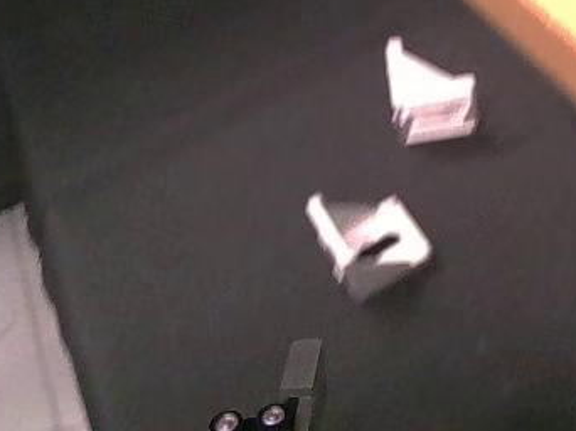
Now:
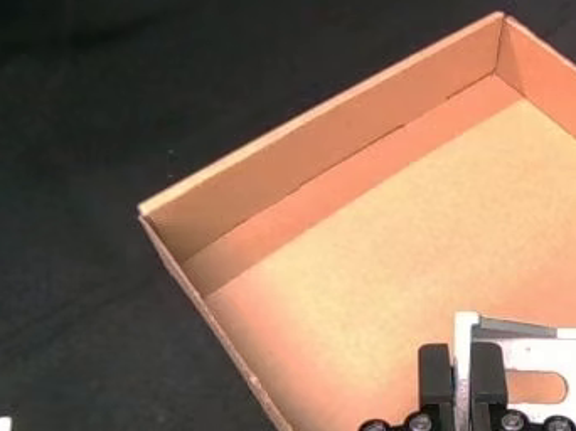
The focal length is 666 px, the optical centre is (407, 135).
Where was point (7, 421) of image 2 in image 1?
[399, 38]
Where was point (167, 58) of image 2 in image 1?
out of view
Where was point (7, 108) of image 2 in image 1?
out of view
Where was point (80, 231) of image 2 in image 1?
out of view
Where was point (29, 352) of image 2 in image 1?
[386, 35]
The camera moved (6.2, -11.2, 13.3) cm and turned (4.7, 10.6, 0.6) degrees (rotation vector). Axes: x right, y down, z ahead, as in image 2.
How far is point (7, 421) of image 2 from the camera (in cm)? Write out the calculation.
In image 1: (399, 38)
Lens distortion: small
Corrected for the turn = (399, 38) rotated by (-4.7, -10.6, -0.6) degrees = (274, 93)
Shift in y = 93 - 421 = -328 px
Pixels from centre = 93 - 135 = -42 px
Depth = (focal length * move down - pixels from centre * move ahead) / shift = (666 * (-11.2) - (-42) * 13.3) / (-328) = (-7459.2 - (-558.6)) / (-328) = -6900.6 / (-328) = 21.0 cm
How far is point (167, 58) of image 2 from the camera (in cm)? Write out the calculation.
In image 1: out of view, so can't triangulate
Depth ~ 36.9 cm
